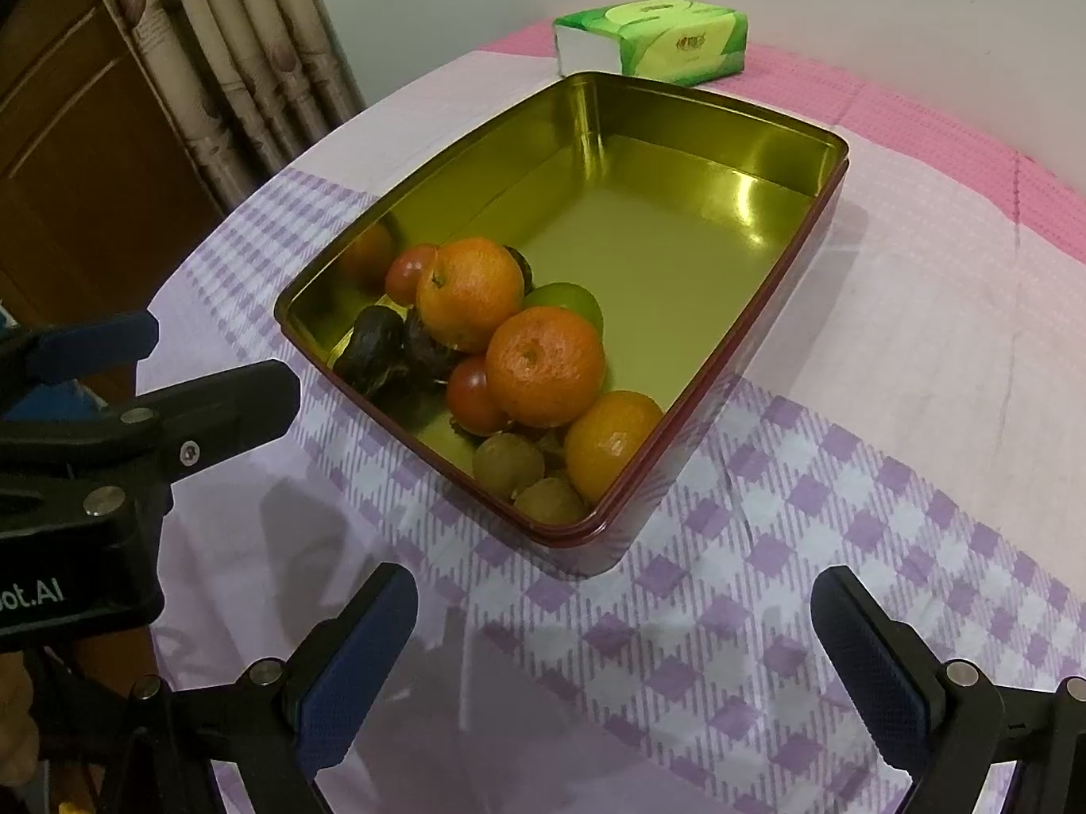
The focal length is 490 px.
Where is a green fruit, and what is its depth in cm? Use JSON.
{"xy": [506, 461], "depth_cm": 16.2}
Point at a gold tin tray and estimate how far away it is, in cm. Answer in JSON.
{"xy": [687, 203], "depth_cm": 24.4}
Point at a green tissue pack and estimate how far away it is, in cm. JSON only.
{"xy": [660, 39], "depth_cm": 27.5}
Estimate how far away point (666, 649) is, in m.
0.148
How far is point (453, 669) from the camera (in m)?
0.150
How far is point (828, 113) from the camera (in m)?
0.300
